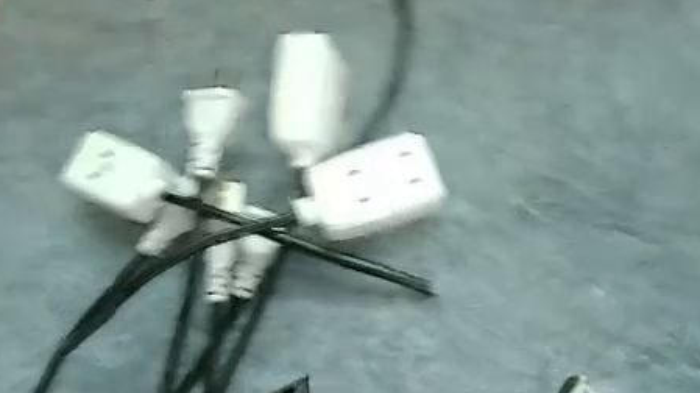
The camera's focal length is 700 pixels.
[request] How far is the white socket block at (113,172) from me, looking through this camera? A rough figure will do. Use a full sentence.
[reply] In camera coordinates, the white socket block at (113,172) has a depth of 310 mm.
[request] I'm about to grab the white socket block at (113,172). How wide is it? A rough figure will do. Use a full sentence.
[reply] The width across the white socket block at (113,172) works out to 30 mm.
